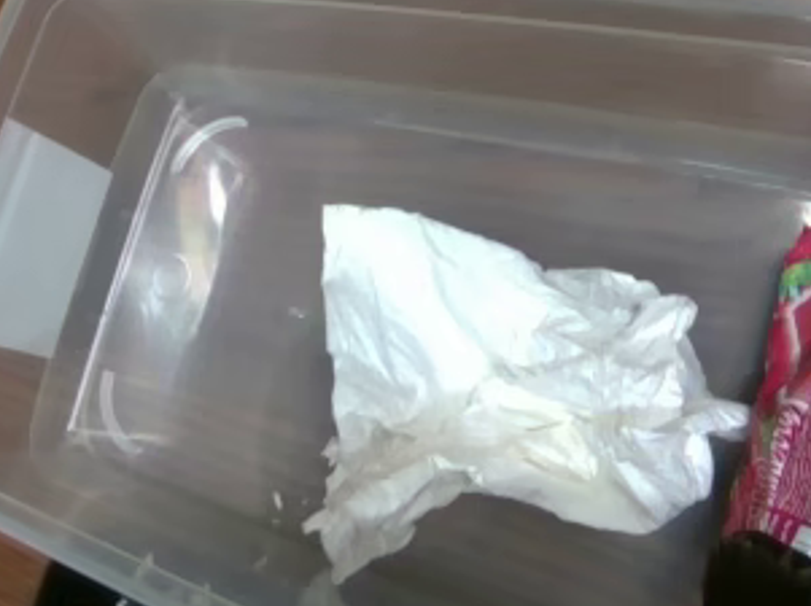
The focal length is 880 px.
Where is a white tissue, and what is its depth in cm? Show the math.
Position in the image: (518, 391)
Edges: (335, 392), (744, 417)
Size in pixels = √((744 − 335)² + (417 − 392)²) = 410 px
Real size ≈ 12.2 cm
Distance from the camera = focal length × real size ÷ size in pixels = 880 × 12.2 ÷ 410 = 26.2 cm
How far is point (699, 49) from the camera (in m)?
0.225
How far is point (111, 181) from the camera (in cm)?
36.9
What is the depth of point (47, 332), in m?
0.353
